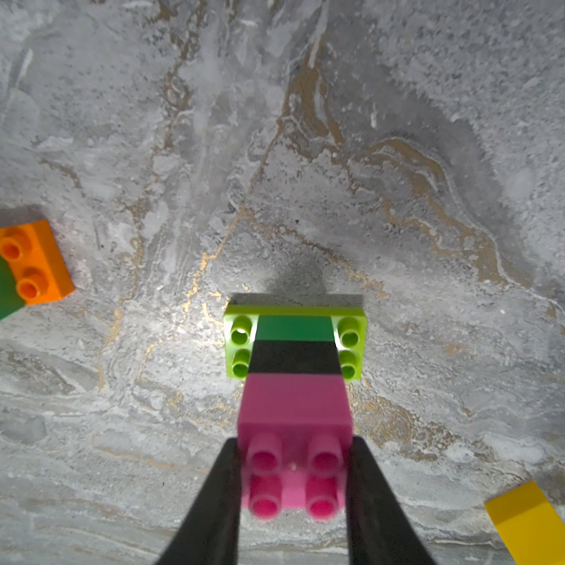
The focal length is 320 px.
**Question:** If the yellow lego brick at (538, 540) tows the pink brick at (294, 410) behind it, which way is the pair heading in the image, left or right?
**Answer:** right

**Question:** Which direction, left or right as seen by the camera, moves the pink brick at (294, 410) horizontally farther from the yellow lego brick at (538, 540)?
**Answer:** left

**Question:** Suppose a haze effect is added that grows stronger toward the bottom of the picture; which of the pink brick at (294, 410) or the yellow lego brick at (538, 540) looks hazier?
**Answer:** the yellow lego brick

